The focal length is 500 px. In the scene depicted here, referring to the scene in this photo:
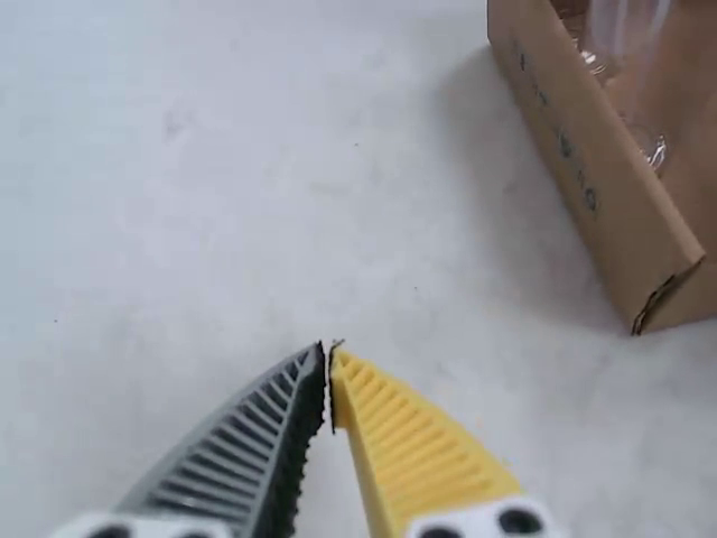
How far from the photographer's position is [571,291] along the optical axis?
6.89 inches

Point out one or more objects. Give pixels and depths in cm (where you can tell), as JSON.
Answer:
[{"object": "bare white table", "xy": [224, 169], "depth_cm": 23.6}, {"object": "cardboard box", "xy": [593, 189]}]

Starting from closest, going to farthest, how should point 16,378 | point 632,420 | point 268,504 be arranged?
point 268,504
point 632,420
point 16,378

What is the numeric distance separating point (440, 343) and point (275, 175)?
0.356 ft

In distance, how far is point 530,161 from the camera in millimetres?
202

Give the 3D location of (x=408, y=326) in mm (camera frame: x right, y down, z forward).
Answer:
(17, 20, 183)

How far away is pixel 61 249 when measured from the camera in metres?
0.240

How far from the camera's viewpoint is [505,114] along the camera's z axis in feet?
0.704

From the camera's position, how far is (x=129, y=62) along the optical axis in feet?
0.964

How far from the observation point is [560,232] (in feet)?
0.609

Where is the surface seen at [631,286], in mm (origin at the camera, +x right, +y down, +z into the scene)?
(84, 5, 157)

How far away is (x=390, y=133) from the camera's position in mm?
224

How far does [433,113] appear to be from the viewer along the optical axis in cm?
22.4

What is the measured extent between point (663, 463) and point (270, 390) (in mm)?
116

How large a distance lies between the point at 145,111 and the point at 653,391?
26.6 cm

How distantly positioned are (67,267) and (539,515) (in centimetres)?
22.9

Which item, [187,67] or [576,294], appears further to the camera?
[187,67]

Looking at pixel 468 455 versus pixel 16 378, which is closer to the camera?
pixel 468 455
